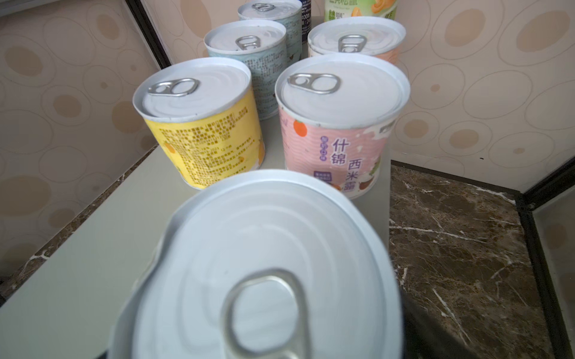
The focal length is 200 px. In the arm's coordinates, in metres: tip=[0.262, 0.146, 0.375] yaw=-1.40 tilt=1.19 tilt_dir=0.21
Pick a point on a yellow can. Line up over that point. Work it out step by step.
Yellow can: pixel (194, 101)
Where the gripper would land: (305, 346)
Error right in the picture ≈ -0.051 m
Error up in the picture ≈ 0.089 m
Picture right, in the arm's axes = (cos(yaw), sin(yaw)) = (cos(-1.40), sin(-1.40)) = (0.170, -0.985)
Picture up, in the arm's axes = (-sin(yaw), cos(yaw)) = (0.985, 0.170)
Move = error right × picture right + error up × picture up = -0.051 × (0.170, -0.985) + 0.089 × (0.985, 0.170) = (0.079, 0.065) m
Target = tip + move = (0.262, 0.146) + (0.079, 0.065) = (0.341, 0.211) m
Length of the move = √(0.079² + 0.065²) = 0.102 m
Lined up to begin with (within 0.02 m)? 0.102 ≥ 0.02, so no
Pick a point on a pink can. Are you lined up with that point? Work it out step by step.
Pink can: pixel (342, 95)
Where the gripper would land: (305, 346)
Error right in the picture ≈ 0.036 m
Error up in the picture ≈ 0.082 m
Picture right, in the arm's axes = (cos(yaw), sin(yaw)) = (cos(-1.40), sin(-1.40)) = (0.170, -0.985)
Picture up, in the arm's axes = (-sin(yaw), cos(yaw)) = (0.985, 0.170)
Move = error right × picture right + error up × picture up = 0.036 × (0.170, -0.985) + 0.082 × (0.985, 0.170) = (0.087, -0.022) m
Target = tip + move = (0.262, 0.146) + (0.087, -0.022) = (0.349, 0.124) m
Length of the move = √(0.087² + (-0.022)²) = 0.090 m
Lined up (within 0.02 m)? 0.090 ≥ 0.02, so no
